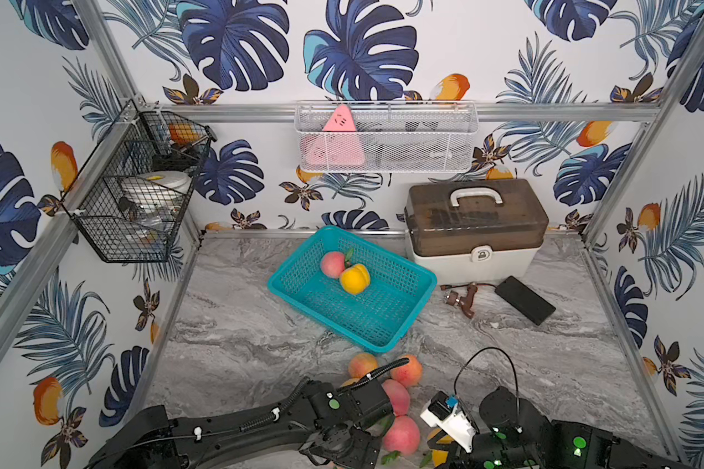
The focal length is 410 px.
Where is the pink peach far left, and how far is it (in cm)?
(332, 263), 108.6 cm
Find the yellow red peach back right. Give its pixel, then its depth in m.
(355, 278), 1.053 m
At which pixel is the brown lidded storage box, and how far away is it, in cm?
(487, 233), 99.4 cm
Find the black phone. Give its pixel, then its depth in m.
(537, 309), 1.063 m
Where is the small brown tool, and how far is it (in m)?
(453, 298), 1.056 m
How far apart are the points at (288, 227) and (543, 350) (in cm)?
79.9
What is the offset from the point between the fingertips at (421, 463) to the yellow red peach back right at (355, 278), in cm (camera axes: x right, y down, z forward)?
-12.5, -31.5, 35.1
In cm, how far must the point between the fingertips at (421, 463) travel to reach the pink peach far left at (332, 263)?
55.6
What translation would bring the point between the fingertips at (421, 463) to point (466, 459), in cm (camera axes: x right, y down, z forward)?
5.8, -4.2, -8.1
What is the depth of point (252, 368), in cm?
96.2
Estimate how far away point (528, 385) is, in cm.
94.2
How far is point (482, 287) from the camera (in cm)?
110.8
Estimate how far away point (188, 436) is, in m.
0.454
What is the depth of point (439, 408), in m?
0.633
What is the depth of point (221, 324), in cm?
104.5
